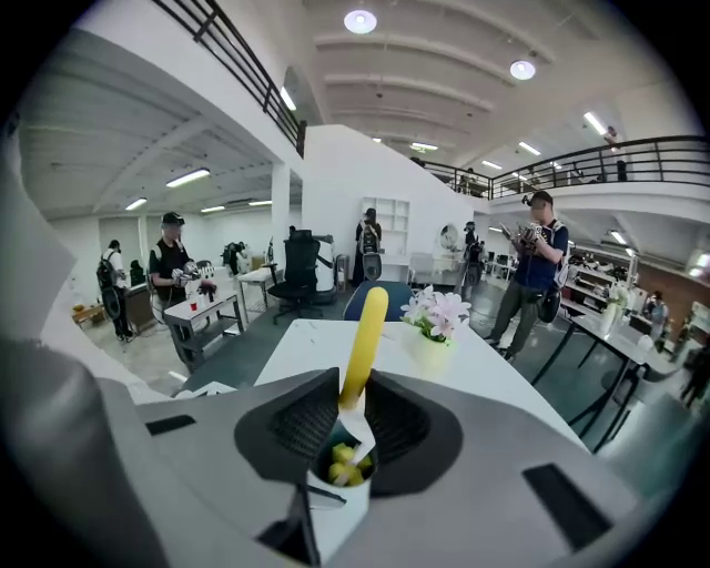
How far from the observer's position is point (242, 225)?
474.1 centimetres

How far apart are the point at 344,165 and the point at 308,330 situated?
11.610 feet

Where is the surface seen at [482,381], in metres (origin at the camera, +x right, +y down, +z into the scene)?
(0.325, 0.239, 0.331)

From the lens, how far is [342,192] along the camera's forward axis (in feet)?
10.211

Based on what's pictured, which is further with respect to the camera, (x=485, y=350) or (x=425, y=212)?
(x=425, y=212)

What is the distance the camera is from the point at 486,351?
1.456 ft

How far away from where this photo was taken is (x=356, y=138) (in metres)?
2.742

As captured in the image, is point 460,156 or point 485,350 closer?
point 485,350

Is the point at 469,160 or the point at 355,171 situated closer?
the point at 355,171

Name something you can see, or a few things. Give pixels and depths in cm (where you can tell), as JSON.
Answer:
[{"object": "brush", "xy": [363, 338], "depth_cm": 9.5}, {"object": "cup", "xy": [318, 462]}, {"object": "white counter", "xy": [314, 346], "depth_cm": 46.4}]

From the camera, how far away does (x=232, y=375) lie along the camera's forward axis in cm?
117.9

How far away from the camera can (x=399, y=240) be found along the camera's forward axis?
3299 mm

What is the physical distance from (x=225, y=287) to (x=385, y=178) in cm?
328.0

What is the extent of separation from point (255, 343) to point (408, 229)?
3.251 metres

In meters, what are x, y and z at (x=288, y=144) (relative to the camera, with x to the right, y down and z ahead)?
(-1.122, -2.463, 2.271)

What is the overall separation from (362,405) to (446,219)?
3856mm

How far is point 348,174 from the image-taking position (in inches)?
117.89

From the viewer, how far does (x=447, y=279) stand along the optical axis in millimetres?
3409
